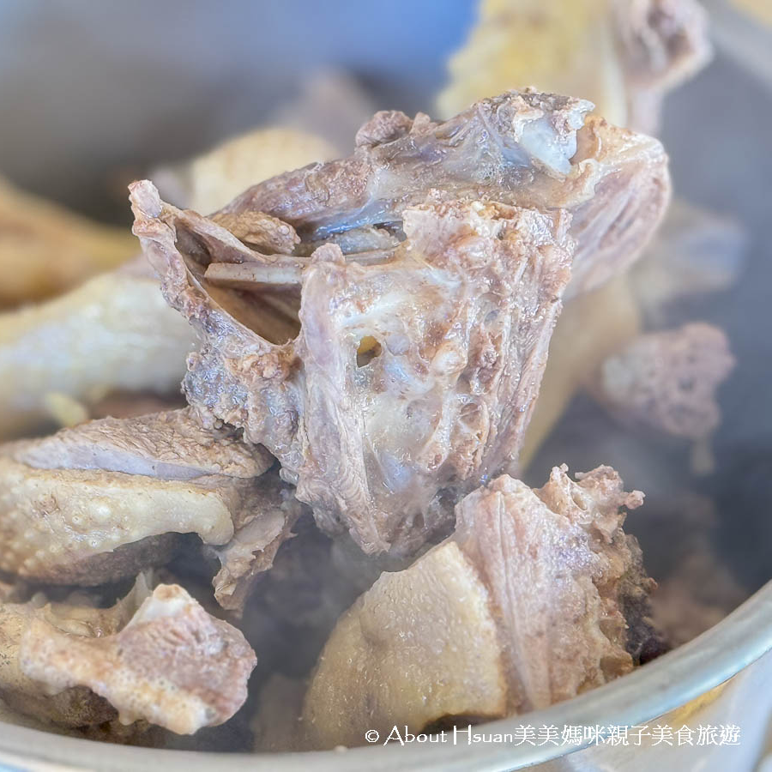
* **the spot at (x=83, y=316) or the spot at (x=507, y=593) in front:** The spot at (x=507, y=593).
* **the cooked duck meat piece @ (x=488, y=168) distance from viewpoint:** 23cm.
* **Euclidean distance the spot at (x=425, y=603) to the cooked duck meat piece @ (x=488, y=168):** 7cm.
